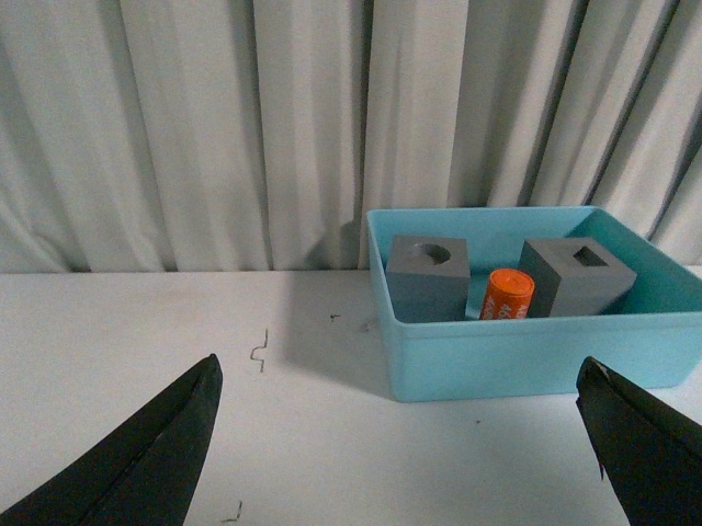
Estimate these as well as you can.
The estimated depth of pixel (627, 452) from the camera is 8.4 centimeters.
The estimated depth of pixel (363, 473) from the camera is 36.3 centimeters.
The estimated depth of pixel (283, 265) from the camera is 62.8 centimeters.
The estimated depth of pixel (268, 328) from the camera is 52.3 centimeters.
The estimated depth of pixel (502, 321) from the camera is 36.7 centimeters.
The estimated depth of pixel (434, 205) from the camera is 57.4 centimeters.
